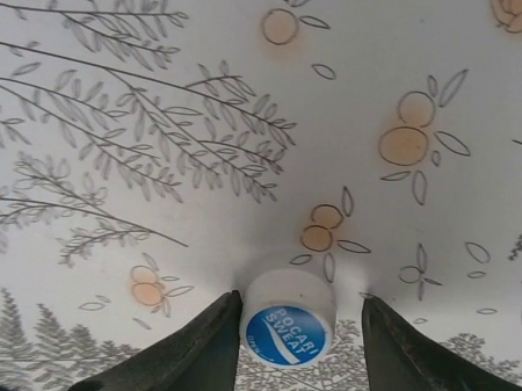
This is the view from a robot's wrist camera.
width of the small white bottle cap (centimeters)? Tell me briefly. Answer: roughly 2.8 cm
please estimate depth for the small white bottle cap
I need it in centimeters. Tell me briefly. Answer: Approximately 13.5 cm.
